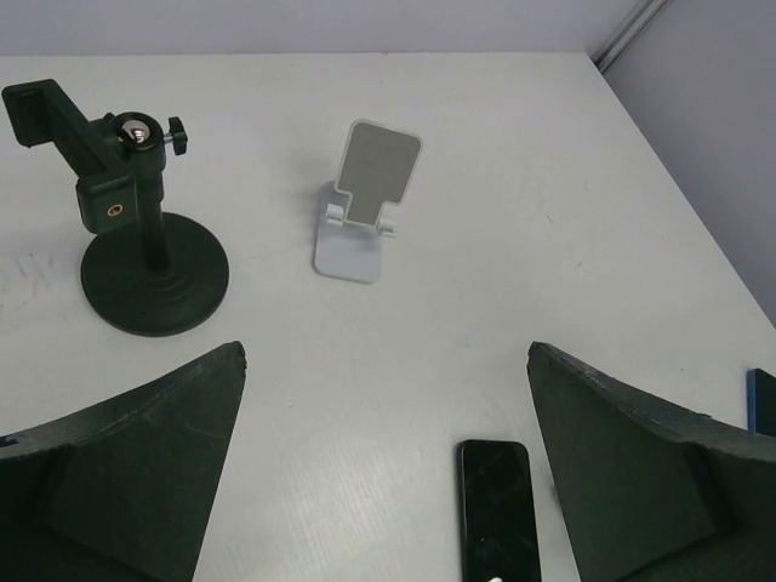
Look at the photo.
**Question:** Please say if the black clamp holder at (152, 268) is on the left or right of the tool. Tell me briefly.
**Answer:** Left!

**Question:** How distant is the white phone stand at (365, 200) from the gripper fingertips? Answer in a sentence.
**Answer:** The fingertips are 30.0 centimetres from the white phone stand at (365, 200).

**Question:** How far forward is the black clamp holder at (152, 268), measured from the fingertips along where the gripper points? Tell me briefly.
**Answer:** The black clamp holder at (152, 268): 17.5 centimetres.

